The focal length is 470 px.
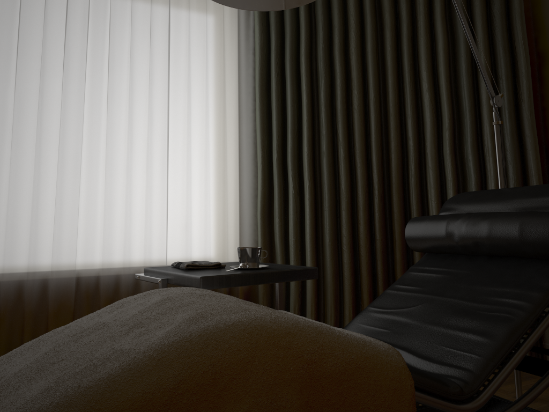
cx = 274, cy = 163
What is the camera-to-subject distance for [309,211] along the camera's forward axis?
2628 millimetres

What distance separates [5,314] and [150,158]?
101 centimetres

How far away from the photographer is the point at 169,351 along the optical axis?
77 cm

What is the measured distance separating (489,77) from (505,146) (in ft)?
1.21

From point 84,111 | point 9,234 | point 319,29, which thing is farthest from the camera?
point 319,29

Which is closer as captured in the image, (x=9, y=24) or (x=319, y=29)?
(x=9, y=24)

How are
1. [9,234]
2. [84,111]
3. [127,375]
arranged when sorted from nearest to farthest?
1. [127,375]
2. [9,234]
3. [84,111]

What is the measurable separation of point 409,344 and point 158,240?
1619 mm

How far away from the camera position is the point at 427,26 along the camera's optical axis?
2.61 metres

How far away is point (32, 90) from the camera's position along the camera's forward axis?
2407mm

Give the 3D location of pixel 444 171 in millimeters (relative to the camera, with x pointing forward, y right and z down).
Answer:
(2572, 921, 44)

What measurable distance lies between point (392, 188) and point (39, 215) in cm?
182

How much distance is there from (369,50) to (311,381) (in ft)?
7.09

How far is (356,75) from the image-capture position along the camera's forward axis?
8.79 ft

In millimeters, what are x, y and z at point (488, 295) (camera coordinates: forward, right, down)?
(1325, 598, 369)

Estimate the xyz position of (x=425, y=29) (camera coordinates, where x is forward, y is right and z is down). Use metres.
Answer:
(2.61, 0.83, -0.74)

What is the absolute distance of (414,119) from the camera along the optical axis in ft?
8.50

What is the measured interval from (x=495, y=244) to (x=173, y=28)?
84.1 inches

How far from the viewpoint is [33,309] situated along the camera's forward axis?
226 cm

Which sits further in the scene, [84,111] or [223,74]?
[223,74]

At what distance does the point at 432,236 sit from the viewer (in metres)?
1.61

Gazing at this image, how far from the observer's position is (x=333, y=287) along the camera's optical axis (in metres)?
2.54
